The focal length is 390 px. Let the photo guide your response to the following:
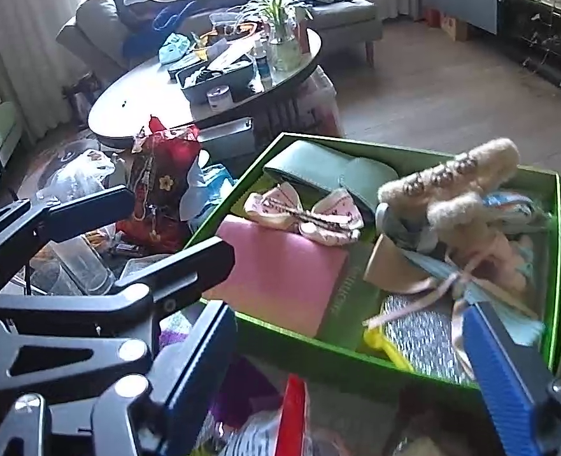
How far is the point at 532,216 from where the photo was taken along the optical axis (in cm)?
25.6

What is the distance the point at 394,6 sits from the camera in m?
2.242

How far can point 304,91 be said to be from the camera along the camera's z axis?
3.566 feet

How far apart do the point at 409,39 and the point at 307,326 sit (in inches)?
89.51

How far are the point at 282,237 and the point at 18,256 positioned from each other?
18.4 centimetres

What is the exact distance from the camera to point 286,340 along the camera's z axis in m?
0.235

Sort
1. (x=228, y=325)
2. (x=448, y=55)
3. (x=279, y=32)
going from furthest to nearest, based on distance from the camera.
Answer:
(x=448, y=55) > (x=279, y=32) > (x=228, y=325)

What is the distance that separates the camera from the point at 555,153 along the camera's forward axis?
1.090 meters

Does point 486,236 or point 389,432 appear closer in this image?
point 389,432

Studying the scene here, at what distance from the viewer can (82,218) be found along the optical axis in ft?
0.627

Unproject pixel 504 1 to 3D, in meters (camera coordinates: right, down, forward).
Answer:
(1.014, -1.080, 1.397)

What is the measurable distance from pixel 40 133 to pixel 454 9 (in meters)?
2.709

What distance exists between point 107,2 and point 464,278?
1.698 meters

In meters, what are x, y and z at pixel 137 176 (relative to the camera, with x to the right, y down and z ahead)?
(-0.273, -0.092, 0.700)

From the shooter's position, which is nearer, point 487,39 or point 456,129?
point 456,129

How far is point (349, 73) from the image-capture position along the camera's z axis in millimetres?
1825

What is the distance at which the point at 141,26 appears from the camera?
140.5 cm

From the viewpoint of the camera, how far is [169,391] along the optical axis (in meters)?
0.079

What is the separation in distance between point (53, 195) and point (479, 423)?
81.8cm

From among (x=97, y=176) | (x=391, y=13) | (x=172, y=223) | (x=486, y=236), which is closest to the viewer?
(x=486, y=236)

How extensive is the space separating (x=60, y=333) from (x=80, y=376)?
0.94 inches

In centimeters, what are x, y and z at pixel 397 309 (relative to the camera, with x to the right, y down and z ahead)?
(7.7, 5.5, 24.9)
